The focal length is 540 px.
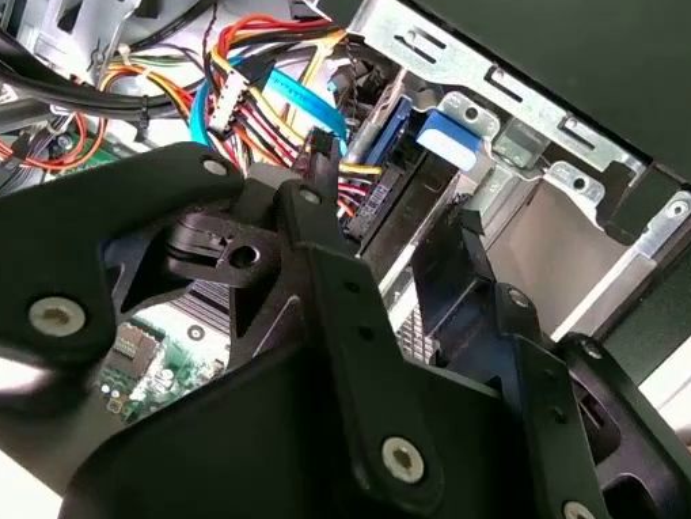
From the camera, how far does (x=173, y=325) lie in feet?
1.159

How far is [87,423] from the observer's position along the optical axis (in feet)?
0.219

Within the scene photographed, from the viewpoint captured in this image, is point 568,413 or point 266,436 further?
point 568,413

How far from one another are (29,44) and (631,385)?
1.093 feet

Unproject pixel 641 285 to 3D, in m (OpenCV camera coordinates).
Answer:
(0.079, 0.007, 0.142)

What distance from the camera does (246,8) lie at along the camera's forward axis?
279mm

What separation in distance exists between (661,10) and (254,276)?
0.347ft

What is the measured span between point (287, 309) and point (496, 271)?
0.209 m

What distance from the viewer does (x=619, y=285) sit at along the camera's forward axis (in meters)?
0.146

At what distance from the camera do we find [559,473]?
7.7cm

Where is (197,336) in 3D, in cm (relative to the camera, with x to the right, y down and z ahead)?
(-9.6, 5.0, 35.5)

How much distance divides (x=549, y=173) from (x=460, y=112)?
30 mm

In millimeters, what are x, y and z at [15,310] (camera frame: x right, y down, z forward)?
(-39, 6, 63)

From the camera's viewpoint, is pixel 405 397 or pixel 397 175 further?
pixel 397 175

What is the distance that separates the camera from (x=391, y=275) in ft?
0.556

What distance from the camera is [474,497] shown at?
0.074 m

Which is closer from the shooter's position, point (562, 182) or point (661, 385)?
point (562, 182)

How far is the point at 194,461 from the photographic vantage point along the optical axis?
6.2 cm

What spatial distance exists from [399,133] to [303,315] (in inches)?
3.25

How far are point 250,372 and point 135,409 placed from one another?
1.148ft

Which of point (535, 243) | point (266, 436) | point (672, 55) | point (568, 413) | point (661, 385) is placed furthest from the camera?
point (661, 385)

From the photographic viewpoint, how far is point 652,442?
0.097 meters

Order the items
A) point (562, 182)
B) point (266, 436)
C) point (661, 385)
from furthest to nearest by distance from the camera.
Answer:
point (661, 385) > point (562, 182) > point (266, 436)
